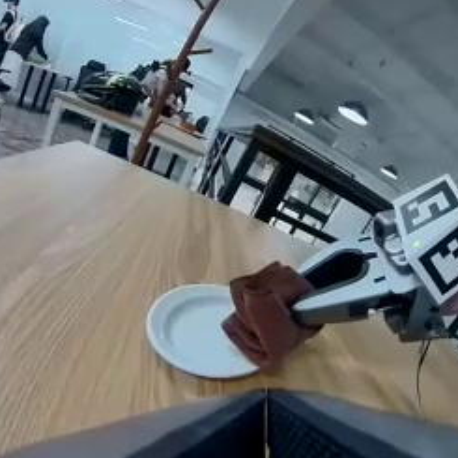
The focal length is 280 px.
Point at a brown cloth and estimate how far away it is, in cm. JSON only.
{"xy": [262, 326], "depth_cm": 24.2}
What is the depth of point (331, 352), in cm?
37.4
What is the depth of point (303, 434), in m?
0.08
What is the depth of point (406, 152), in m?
6.03
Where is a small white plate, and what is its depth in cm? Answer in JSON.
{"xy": [187, 337], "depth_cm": 26.1}
